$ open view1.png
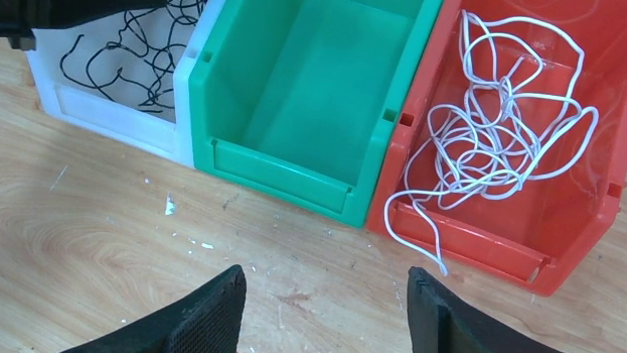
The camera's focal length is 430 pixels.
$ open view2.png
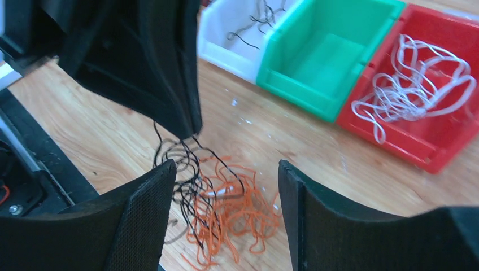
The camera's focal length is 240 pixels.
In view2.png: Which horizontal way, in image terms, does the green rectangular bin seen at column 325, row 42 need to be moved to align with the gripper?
left

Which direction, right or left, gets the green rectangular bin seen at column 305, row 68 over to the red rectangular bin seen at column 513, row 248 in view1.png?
right

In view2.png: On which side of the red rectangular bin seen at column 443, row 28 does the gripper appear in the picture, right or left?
left

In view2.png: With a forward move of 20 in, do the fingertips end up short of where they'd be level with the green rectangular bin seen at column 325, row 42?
no

